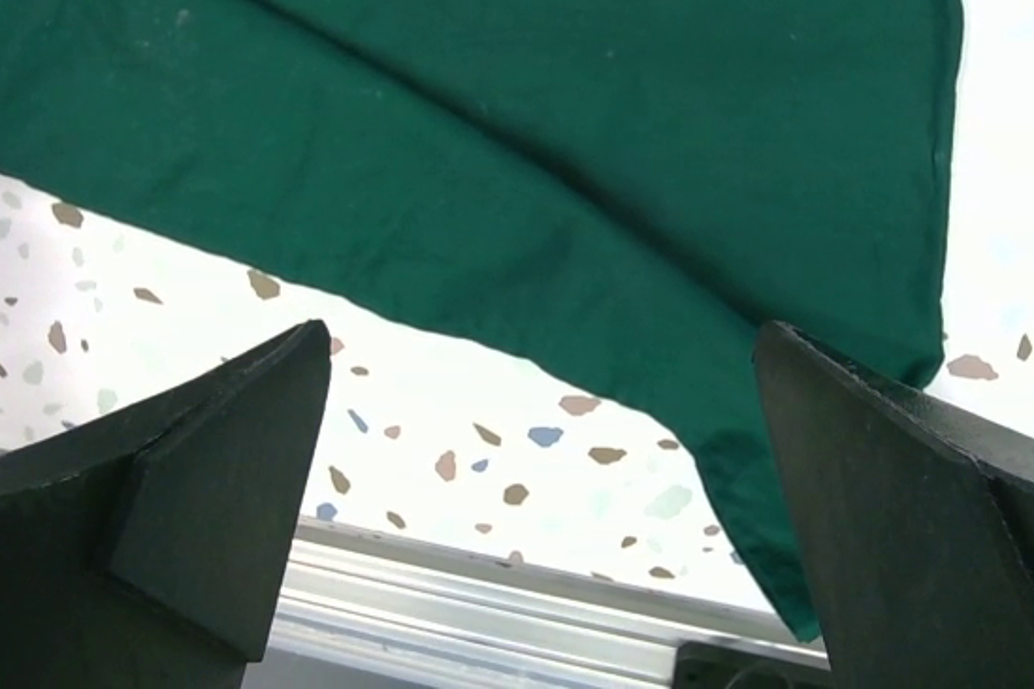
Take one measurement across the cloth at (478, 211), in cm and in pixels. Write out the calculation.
True size ≈ 39.7 cm
Edge pixels: (102, 211), (946, 211)
Size in the image = 946 - 102 = 844 px
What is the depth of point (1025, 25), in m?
0.272
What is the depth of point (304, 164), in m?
0.347
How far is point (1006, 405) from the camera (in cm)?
32.3
